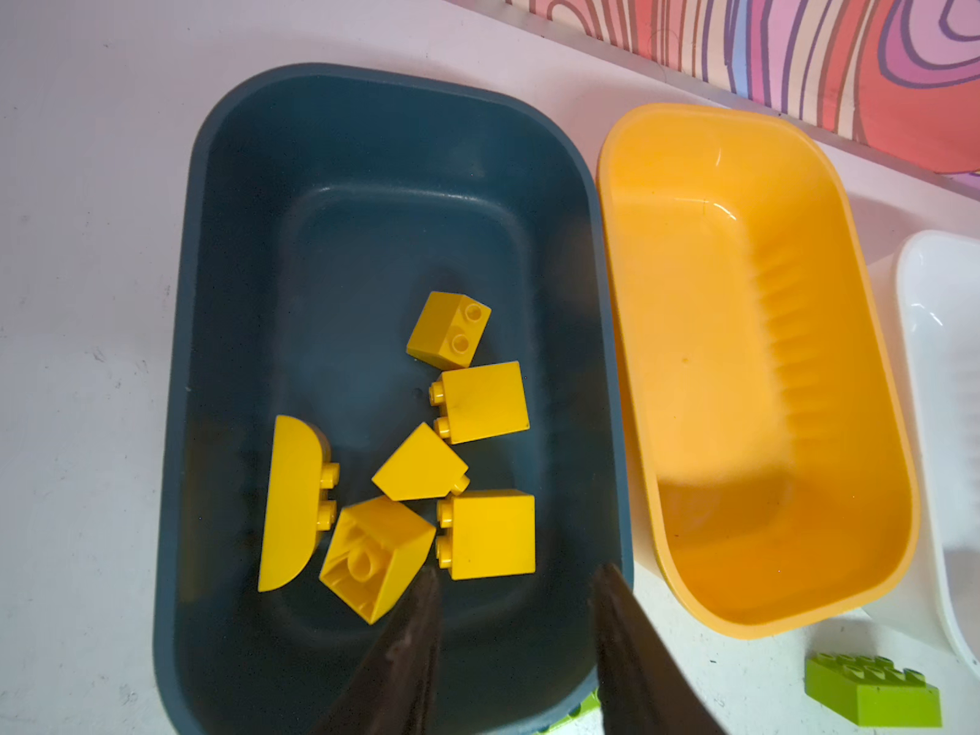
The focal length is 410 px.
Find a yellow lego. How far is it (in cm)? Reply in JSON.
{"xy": [382, 539], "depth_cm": 17.1}
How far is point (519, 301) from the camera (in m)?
0.24
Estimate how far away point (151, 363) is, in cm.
19.2
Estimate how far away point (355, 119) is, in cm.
19.1
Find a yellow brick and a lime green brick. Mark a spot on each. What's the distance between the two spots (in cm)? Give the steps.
Yellow brick: pixel (452, 323), depth ≈ 20.0 cm
Lime green brick: pixel (876, 695), depth ≈ 23.0 cm
Difference in the image plane ≈ 30.3 cm
Depth difference = 23.0 - 20.0 = 3.0 cm
Distance = √(difference in the image plane² + depth difference²) = √(30.3² + 3.0²) = 30.4 cm
